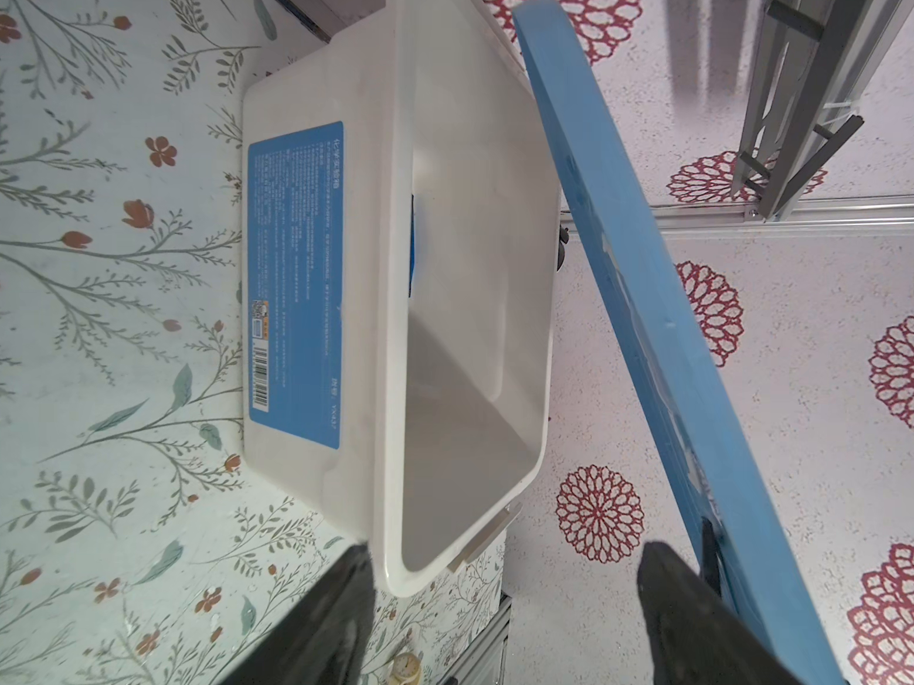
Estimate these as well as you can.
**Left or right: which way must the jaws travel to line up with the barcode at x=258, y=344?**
My answer: left.

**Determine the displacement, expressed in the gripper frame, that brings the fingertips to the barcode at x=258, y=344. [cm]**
Measured from the fingertips in the gripper's frame, the barcode at x=258, y=344 lies 17.4 centimeters left, 3.8 centimeters down and 18.6 centimeters forward.

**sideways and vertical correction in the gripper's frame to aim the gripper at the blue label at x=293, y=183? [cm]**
The alignment correction needed for the blue label at x=293, y=183 in the end effector's frame is 13.3 centimeters left and 5.9 centimeters up.

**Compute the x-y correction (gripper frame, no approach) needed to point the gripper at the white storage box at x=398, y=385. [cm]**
Move the gripper 5.6 centimeters left and 2.4 centimeters down.

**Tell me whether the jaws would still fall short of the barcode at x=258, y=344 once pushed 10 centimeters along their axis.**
yes

